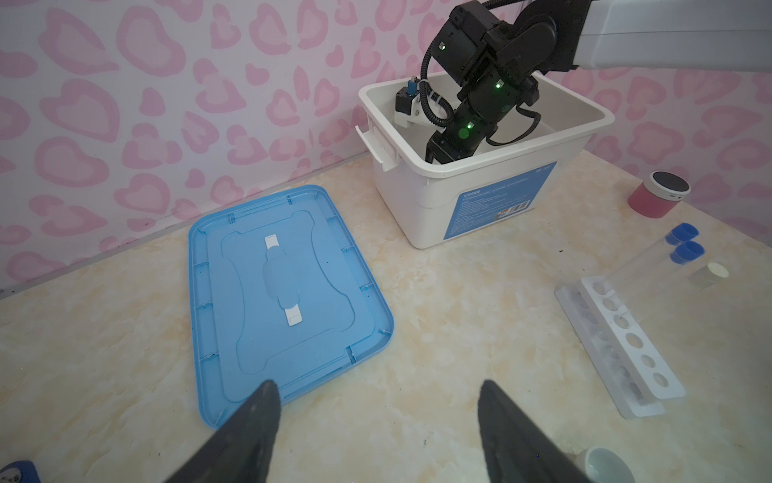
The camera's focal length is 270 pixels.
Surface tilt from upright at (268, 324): 90°
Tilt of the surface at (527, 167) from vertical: 5°
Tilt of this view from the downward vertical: 40°
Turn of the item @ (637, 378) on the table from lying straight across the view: 79°
